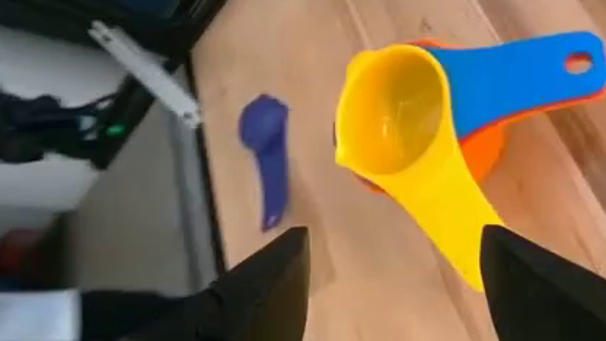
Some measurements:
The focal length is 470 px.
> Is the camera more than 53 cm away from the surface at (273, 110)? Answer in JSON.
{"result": false}
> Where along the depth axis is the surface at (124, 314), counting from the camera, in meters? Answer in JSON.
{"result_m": 0.834}
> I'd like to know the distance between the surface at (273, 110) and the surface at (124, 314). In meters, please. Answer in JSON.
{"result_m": 0.577}
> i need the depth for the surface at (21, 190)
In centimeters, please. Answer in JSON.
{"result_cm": 329.0}
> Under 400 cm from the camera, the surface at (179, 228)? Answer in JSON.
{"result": true}
